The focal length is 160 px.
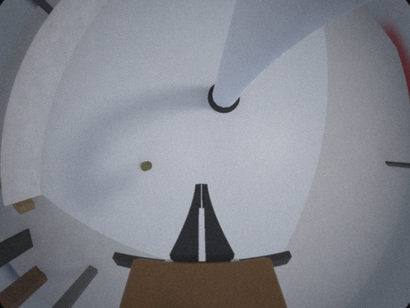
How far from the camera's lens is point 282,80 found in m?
0.434

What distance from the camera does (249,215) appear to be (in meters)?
0.444

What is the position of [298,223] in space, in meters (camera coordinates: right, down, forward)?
(0.800, 0.593, 1.085)

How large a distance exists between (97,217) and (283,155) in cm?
65.4

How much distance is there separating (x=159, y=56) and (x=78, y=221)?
4.923 ft

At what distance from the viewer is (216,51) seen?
423 millimetres

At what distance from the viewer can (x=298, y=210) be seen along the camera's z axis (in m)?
0.450

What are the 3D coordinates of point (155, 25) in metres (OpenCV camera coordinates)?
(-0.177, -0.456, 0.412)

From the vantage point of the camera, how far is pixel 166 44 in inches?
16.41

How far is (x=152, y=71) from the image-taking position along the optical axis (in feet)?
1.375

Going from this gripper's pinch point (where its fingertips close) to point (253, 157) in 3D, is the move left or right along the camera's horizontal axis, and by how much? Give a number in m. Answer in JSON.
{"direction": "right", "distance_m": 0.143}

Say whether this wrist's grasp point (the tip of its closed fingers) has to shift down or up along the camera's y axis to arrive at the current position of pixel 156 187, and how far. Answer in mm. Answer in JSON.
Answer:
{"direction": "down", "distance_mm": 64}

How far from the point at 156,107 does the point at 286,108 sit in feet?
1.310

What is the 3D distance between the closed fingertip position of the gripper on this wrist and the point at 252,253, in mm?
456

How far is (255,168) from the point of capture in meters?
0.439

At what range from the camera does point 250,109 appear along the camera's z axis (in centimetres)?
43.3

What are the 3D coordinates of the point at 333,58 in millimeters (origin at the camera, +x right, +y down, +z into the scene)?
(1365, -1011, 1052)

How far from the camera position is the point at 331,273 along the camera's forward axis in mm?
1147

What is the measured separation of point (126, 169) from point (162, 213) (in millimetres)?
168

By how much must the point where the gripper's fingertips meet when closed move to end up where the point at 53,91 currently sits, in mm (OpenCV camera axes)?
(-612, -287, 233)

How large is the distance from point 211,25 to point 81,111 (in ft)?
1.775

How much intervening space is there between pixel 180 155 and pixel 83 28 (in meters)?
0.720
